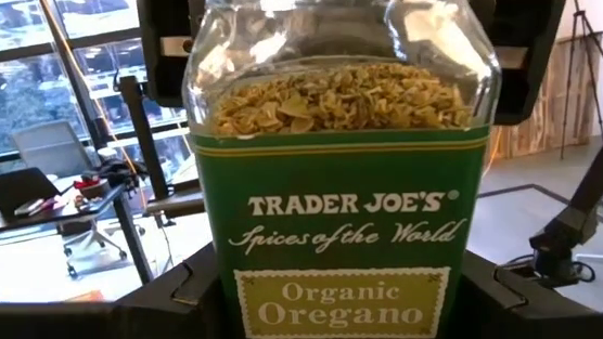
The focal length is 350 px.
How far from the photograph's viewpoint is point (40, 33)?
2.862 meters

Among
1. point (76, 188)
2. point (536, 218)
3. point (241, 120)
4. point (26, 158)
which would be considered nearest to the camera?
point (241, 120)

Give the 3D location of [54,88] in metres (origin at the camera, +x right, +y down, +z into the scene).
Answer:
(-2.143, -0.706, 2.983)

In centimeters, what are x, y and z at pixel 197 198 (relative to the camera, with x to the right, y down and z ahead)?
(-33.8, 9.6, 113.7)

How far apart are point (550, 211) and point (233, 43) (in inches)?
121.23

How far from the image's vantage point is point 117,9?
2.899 m

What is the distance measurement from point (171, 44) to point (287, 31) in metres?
0.146

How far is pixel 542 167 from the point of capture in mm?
3243

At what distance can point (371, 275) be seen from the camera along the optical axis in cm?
6.0

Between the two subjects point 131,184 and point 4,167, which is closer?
point 131,184

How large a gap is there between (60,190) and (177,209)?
1.405 m

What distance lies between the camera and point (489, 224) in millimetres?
2479

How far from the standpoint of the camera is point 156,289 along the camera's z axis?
0.063m

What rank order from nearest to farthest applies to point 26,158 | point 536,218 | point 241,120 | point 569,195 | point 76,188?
point 241,120 → point 76,188 → point 536,218 → point 569,195 → point 26,158

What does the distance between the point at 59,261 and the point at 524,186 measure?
4035 mm

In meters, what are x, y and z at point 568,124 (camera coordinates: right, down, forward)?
(2.651, -0.451, 3.511)

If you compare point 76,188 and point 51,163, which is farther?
point 51,163

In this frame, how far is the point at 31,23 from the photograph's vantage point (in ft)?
9.301

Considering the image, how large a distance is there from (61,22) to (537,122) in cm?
441.5

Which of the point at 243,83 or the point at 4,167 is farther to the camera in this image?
the point at 4,167

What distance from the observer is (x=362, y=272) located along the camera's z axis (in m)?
0.060

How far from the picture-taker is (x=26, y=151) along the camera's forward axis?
9.473 feet

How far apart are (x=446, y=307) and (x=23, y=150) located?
145.28 inches
